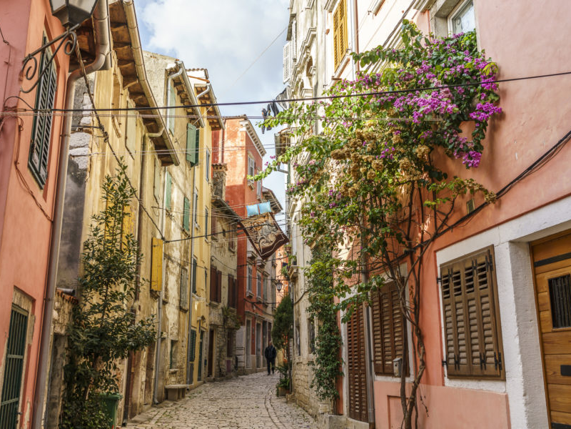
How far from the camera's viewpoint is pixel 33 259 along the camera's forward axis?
6498 millimetres

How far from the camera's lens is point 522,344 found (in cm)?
529

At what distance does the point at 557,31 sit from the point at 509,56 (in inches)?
29.4

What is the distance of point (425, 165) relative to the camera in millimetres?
6888

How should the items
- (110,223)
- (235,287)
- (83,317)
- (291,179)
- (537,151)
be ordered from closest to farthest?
1. (537,151)
2. (83,317)
3. (110,223)
4. (291,179)
5. (235,287)

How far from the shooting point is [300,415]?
1475cm

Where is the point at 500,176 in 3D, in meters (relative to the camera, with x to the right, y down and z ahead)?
(2.07, -0.36, 5.69)

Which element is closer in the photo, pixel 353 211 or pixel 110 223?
pixel 353 211

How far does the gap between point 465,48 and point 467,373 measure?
3468mm

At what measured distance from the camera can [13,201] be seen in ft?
18.0

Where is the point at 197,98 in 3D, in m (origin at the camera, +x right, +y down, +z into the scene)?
(-3.42, -4.51, 22.87)

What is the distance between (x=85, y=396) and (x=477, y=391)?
5998 mm

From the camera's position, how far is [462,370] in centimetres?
625

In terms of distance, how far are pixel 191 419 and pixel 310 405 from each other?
9.92ft

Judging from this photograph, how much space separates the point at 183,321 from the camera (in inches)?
826

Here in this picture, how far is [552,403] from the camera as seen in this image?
17.0 feet

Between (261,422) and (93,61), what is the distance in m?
8.61

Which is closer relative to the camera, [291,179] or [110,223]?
[110,223]

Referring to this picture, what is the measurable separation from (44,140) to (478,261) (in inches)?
194

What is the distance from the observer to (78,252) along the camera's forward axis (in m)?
9.27

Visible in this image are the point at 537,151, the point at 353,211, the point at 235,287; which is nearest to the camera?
the point at 537,151

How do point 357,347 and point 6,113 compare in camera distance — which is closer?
point 6,113

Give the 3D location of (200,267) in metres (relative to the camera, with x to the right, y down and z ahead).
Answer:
(-3.61, 2.25, 24.90)
